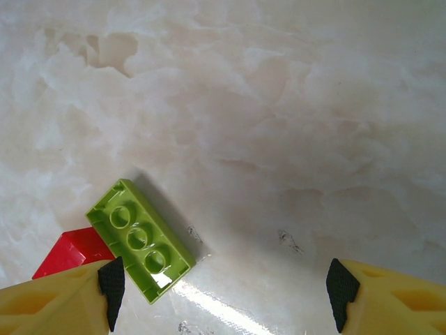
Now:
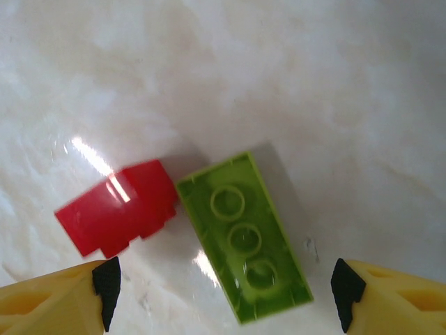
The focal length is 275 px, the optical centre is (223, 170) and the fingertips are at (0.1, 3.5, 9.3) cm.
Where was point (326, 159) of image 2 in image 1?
[182, 168]
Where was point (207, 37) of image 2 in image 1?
[94, 122]
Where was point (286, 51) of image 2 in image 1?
[138, 114]
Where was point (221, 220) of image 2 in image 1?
[121, 230]
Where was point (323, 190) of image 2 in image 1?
[187, 189]
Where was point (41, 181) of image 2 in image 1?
[18, 245]
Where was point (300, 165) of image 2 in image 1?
[167, 177]
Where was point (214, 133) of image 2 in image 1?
[111, 176]
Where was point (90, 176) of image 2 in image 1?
[47, 232]
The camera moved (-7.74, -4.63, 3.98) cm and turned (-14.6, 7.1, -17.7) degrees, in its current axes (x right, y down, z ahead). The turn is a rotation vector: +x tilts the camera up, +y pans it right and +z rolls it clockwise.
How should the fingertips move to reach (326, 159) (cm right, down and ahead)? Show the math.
In image 1: (182, 168)
Lens distortion: small
Without the rotation = (182, 168) rotated by (14.6, -7.1, 17.7) degrees = (158, 77)
Disparity in x = 158 - 326 = -168 px
Pixels from centre = 158 - 223 = -65 px
Depth = (focal length * move right - pixels from centre * move ahead) / disparity = (275 * (-7.74) - (-65) * 3.98) / (-168) = (-2128.5 - (-258.7)) / (-168) = -1869.8 / (-168) = 11.1 cm
Right of the camera = (x - centre x) * depth / focal length = (326 - 223) * 11.1 / 275 = 4.2 cm
Down from the camera = (y - centre y) * depth / focal length = (159 - 170) * 11.1 / 275 = -0.4 cm
Offset = (right, down, depth) - fingertips = (4.2, -0.4, 11.1) - (0.1, 3.5, 9.3) = (4.1, -3.9, 1.8) cm
Between the fingers? no
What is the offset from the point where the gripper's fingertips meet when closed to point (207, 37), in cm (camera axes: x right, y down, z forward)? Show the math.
In image 1: (94, 122)
Lens distortion: small
Without the rotation = (94, 122) rotated by (14.6, -7.1, 17.7) degrees = (70, -12)
Disparity in x = 70 - 207 = -137 px
Pixels from centre = 70 - 223 = -153 px
Depth = (focal length * move right - pixels from centre * move ahead) / disparity = (275 * (-7.74) - (-153) * 3.98) / (-137) = (-2128.5 - (-608.94)) / (-137) = -1519.56 / (-137) = 11.1 cm
Right of the camera = (x - centre x) * depth / focal length = (207 - 223) * 11.1 / 275 = -0.6 cm
Down from the camera = (y - centre y) * depth / focal length = (37 - 170) * 11.1 / 275 = -5.4 cm
Offset = (right, down, depth) - fingertips = (-0.6, -5.4, 11.1) - (0.1, 3.5, 9.3) = (-0.7, -8.9, 1.8) cm
Between the fingers? no
